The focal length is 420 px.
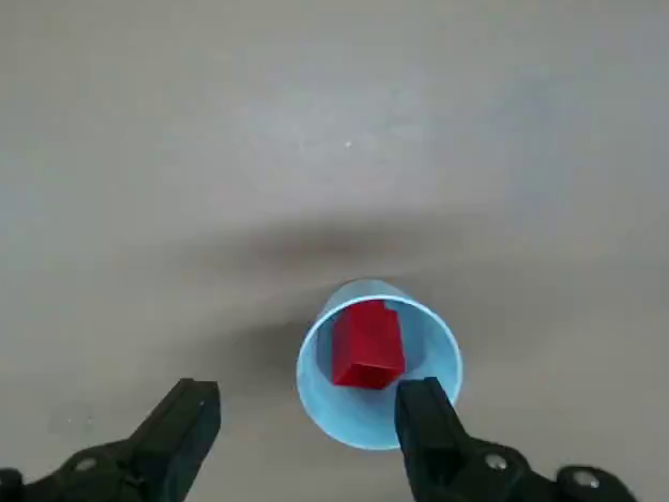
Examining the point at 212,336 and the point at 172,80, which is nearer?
the point at 172,80

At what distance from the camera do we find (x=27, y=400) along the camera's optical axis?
27.9cm

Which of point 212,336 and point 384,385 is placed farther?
point 212,336

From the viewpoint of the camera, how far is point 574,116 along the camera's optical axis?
10.02 inches

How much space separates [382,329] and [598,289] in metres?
0.156

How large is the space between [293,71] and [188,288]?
0.496 feet

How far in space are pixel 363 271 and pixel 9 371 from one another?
24.7 centimetres

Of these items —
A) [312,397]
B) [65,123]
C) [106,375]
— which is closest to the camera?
[312,397]

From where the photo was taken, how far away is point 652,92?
9.95 inches

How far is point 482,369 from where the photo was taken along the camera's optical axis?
0.278 metres

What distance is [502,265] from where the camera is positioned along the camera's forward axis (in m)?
0.268

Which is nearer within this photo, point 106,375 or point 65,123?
point 65,123

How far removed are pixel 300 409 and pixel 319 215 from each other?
0.133 metres

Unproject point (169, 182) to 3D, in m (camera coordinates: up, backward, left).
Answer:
(0.043, -0.259, 0.103)

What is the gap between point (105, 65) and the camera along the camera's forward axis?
0.249m

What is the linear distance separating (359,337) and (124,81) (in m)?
0.206

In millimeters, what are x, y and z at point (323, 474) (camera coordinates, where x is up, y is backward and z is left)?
(-158, -289, 7)

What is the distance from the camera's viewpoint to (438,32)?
0.247m

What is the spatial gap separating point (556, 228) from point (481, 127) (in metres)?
0.081

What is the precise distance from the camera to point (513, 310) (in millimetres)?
272

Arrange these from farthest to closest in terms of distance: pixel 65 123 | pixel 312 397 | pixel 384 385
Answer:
pixel 65 123, pixel 384 385, pixel 312 397

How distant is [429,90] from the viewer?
0.827ft

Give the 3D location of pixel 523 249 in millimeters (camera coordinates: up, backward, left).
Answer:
(1, -267, -123)
